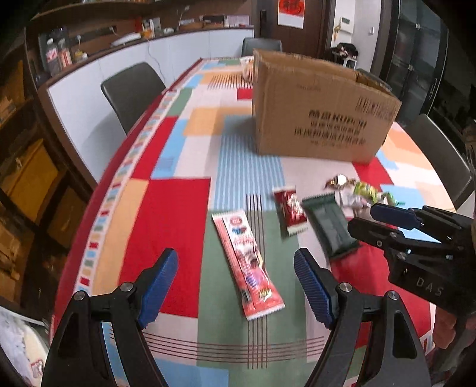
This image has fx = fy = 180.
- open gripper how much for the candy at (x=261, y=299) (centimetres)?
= 3.4
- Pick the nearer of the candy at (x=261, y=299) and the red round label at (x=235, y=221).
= candy
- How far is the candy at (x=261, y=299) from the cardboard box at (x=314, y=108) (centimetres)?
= 23.7
